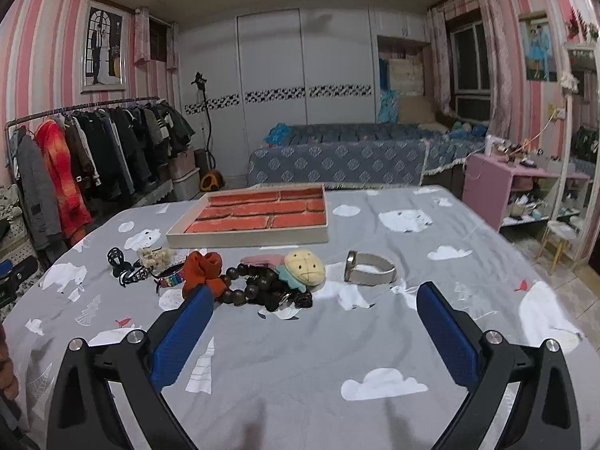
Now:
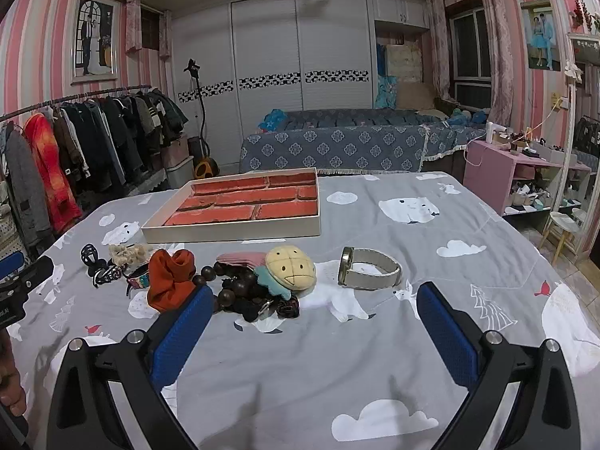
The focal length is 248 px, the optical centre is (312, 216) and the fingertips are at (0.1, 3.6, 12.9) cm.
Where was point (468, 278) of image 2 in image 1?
[454, 277]
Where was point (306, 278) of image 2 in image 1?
[319, 275]
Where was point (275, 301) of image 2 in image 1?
[293, 294]
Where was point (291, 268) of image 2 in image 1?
[306, 267]
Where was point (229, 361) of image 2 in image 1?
[254, 342]
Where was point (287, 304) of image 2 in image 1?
[303, 296]
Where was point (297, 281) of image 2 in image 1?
[311, 277]
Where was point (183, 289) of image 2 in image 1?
[213, 285]
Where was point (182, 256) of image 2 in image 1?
[213, 257]
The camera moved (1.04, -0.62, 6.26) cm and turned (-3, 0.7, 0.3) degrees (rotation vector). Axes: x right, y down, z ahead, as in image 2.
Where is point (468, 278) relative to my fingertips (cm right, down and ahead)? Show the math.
Match in image 1: (454, 277)
Lens distortion: too large to triangulate
Depth by eye ≈ 25.6 cm
Right of the camera ≈ 19.4 cm
Down from the camera ≈ 7.8 cm
Offset = (right, down, depth) - fingertips = (19.4, 7.8, 25.6) - (0.1, 3.6, 12.9) = (19.3, 4.2, 12.7) cm
Is that point where the fingertips would close? no
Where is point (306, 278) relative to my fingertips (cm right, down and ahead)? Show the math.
Match in image 1: (319, 275)
Lens distortion: small
Corrected for the turn = (319, 275) rotated by (3, -0.7, -0.3) degrees = (316, 261)
Shift in y = 261 - 278 = -17 px
Pixels from centre = 261 - 216 = 45 px
Depth = (focal length * move down - pixels from centre * move ahead) / shift = (248 * (-0.62) - 45 * 6.26) / (-17) = (-153.76 - 281.7) / (-17) = -435.46 / (-17) = 25.6 cm
Right of the camera ≈ -0.6 cm
Down from the camera ≈ 6.6 cm
Offset = (right, down, depth) - fingertips = (-0.6, 6.6, 25.6) - (0.1, 3.6, 12.9) = (-0.7, 3.0, 12.7) cm
Is that point where the fingertips would close? no
